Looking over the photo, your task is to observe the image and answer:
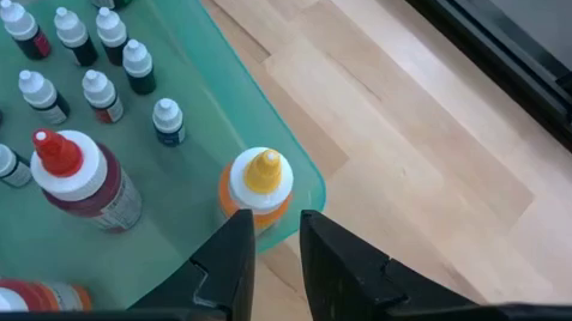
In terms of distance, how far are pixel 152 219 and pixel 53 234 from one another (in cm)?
6.0

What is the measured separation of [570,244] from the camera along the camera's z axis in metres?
0.295

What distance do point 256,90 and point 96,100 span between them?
108mm

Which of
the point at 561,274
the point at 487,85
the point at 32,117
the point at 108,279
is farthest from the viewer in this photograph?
the point at 487,85

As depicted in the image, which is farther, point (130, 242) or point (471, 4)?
point (471, 4)

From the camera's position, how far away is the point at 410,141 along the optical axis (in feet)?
0.971

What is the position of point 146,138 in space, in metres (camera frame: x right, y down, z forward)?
(-0.094, -0.015, 0.257)

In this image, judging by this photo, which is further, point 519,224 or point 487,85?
point 487,85

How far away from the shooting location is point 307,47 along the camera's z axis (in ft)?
1.000

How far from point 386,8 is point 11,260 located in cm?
32.8

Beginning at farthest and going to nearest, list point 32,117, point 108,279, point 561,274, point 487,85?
point 487,85 > point 561,274 > point 32,117 > point 108,279

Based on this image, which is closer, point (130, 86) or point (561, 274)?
point (130, 86)

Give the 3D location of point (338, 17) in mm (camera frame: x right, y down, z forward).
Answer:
(41, -115, 320)

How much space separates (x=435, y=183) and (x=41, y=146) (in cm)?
25.1

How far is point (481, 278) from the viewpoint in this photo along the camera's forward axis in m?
0.274

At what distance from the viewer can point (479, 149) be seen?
0.306 metres

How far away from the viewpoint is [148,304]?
58 millimetres

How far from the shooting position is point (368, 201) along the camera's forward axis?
275mm

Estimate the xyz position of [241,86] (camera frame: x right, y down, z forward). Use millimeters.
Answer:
(-32, -53, 280)

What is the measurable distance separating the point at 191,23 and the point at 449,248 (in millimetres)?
243

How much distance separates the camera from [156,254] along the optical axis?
235 millimetres

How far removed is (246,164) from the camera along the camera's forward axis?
0.161m

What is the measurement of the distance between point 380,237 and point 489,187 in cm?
9.4
